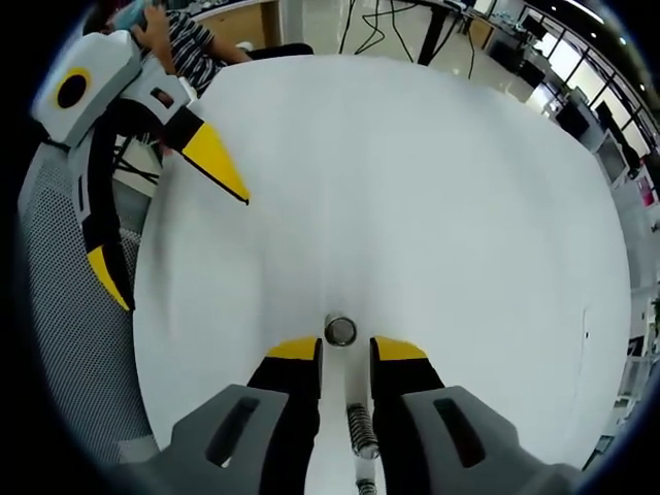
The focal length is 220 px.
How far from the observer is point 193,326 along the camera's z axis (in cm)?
13.8

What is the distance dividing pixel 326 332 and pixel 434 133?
235mm

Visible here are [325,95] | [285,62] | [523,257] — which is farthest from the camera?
[285,62]

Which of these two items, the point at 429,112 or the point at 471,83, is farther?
the point at 471,83

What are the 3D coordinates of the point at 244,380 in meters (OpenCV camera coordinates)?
(-0.070, 0.101, 0.128)

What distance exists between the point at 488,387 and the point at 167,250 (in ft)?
1.04

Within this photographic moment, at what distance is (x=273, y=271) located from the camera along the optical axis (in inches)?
6.15

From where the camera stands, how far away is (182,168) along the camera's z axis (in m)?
0.19

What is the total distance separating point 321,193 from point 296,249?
0.05m

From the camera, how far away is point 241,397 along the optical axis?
51 millimetres

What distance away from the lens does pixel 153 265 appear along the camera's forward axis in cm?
15.1

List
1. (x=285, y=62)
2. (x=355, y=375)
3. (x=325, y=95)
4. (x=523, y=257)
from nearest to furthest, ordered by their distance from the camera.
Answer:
(x=355, y=375) < (x=523, y=257) < (x=325, y=95) < (x=285, y=62)

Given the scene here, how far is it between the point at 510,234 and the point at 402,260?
0.443 ft

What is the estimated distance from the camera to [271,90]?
22.9cm

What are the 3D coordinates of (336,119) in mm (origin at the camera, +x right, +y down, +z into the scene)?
(-2, -135, 211)

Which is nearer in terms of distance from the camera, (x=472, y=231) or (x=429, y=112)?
(x=472, y=231)

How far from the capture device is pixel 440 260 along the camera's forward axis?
16.5 centimetres

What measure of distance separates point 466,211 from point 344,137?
140 millimetres

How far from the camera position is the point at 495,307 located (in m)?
0.15

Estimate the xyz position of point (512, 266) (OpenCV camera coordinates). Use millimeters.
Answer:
(173, 23, 167)

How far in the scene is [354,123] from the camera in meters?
0.21

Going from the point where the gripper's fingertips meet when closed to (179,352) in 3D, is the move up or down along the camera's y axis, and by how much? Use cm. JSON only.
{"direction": "down", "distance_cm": 2.9}

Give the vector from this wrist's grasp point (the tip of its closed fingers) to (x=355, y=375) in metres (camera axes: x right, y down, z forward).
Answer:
(0.008, 0.032, 0.009)

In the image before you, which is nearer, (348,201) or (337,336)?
(337,336)

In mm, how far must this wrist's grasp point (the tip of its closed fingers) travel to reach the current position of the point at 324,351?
24

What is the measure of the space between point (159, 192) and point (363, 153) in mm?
225

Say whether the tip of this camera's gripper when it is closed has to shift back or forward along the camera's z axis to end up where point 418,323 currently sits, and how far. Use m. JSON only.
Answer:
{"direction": "forward", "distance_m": 0.023}
